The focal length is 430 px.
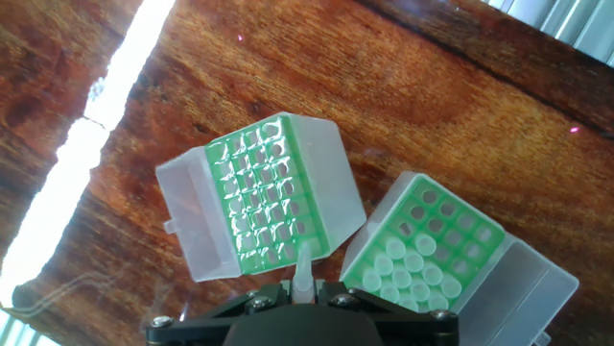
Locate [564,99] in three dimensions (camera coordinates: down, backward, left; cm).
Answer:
(-7.5, -46.8, -27.4)

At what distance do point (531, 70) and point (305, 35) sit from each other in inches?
9.78

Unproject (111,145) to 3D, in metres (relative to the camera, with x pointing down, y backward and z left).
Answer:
(-0.029, -0.528, 0.240)

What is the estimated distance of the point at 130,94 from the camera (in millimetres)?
520

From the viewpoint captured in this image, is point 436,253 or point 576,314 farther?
point 576,314

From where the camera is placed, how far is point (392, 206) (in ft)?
1.232

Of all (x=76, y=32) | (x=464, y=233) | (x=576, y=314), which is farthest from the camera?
(x=76, y=32)

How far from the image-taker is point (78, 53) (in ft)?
1.717

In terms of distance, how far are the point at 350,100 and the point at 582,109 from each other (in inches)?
9.77

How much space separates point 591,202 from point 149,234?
0.507m

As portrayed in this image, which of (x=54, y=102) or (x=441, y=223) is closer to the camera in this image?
(x=441, y=223)

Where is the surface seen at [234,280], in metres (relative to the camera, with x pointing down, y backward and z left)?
(0.133, -0.522, 0.090)

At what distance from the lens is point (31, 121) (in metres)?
0.537

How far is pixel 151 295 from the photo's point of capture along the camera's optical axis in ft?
1.759

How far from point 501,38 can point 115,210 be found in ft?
1.601

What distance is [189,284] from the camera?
530 millimetres

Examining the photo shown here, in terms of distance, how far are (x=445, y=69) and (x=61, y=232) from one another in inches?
19.68

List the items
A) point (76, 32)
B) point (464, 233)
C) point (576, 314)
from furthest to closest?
1. point (76, 32)
2. point (576, 314)
3. point (464, 233)

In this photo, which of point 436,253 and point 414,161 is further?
point 414,161

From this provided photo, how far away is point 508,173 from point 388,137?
13.7cm

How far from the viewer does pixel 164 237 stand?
0.529 metres

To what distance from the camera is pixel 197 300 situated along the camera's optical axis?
20.87 inches

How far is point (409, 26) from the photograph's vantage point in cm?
48.0
